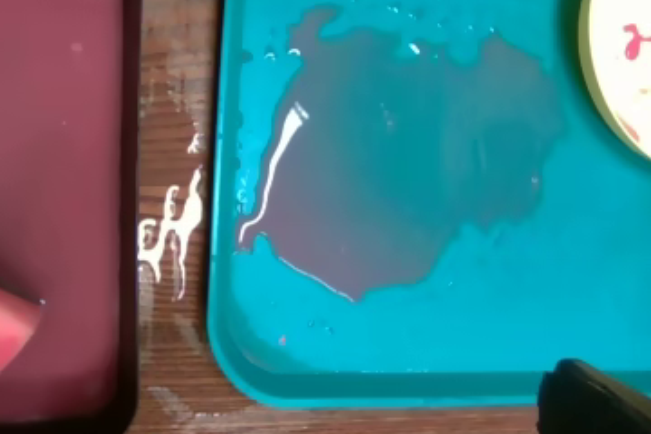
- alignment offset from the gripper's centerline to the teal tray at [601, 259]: Right by 22.3 cm, then down by 14.4 cm
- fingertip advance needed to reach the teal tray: 24.8 cm
